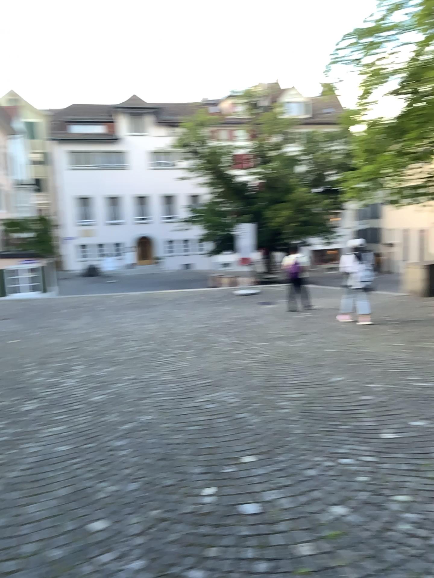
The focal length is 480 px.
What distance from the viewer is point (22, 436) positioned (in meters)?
3.75

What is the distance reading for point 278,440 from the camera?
3.39 metres

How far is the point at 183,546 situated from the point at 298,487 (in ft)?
2.54

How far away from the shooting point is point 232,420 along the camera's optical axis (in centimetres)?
387

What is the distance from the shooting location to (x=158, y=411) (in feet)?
13.8

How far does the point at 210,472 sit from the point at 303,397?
1668mm

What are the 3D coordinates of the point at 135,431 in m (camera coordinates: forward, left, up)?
(3.72, 0.62, -1.14)

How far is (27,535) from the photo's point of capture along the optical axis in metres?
2.36

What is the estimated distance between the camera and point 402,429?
349 cm

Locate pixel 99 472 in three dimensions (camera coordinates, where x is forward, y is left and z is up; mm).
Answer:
(3023, 728, -1183)

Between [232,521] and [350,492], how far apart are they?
676 millimetres

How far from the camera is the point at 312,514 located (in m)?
2.40

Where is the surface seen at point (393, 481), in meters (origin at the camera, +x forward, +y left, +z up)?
(2.71, -0.99, -1.11)

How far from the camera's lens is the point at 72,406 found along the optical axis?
176 inches

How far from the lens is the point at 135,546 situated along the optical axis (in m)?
2.22
